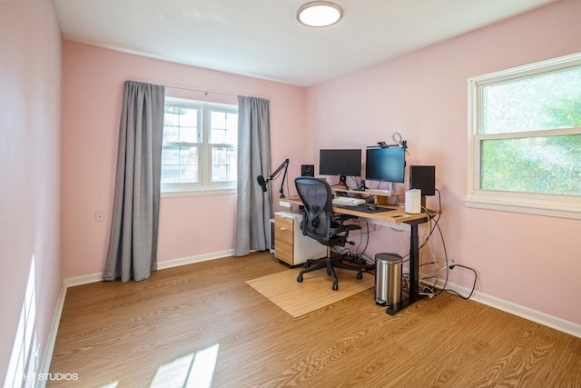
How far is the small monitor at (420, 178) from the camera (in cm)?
269.7
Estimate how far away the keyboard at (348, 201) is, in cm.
321.9
